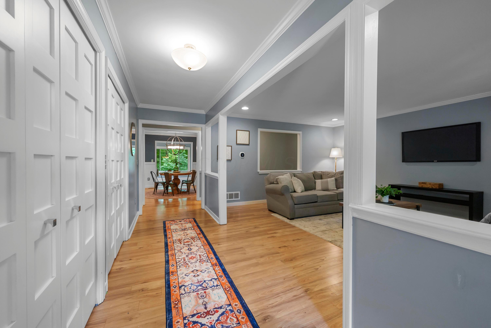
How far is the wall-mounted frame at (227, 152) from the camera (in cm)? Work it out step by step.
Edges: (217, 145), (217, 160)
Real span ~ 41.4 cm
Span in pixels = 160 - 145 = 15 px
Focal length ~ 190 px
Depth = focal length * real span / span in pixels = 190 * 41.4 / 15 = 524.4 cm
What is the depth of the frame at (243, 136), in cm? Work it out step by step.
Edges: (242, 130), (242, 144)
Real span ~ 39.3 cm
Span in pixels = 144 - 130 = 14 px
Depth = focal length * real span / span in pixels = 190 * 39.3 / 14 = 533.4 cm
